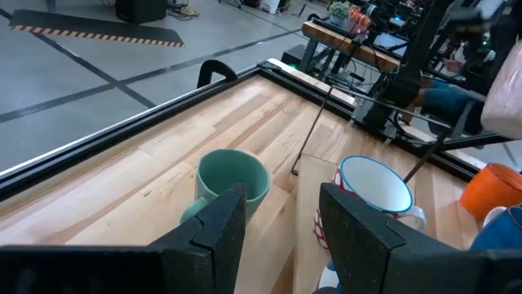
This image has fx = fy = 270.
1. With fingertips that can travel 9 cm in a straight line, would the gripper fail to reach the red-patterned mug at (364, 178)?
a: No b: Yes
b
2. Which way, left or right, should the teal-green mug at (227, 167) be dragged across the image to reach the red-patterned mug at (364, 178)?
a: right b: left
a
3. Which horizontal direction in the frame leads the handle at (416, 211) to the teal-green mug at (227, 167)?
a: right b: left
b
